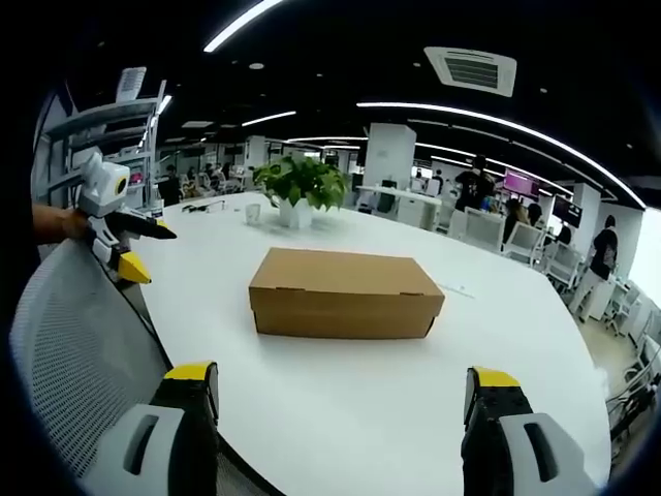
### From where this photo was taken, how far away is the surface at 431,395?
about 24.3 centimetres

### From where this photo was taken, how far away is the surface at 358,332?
about 33.5 centimetres

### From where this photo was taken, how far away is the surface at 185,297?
about 37.2 centimetres

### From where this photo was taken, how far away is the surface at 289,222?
about 85.8 centimetres

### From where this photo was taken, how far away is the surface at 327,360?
about 29.5 centimetres

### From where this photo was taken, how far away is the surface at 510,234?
about 196.0 centimetres

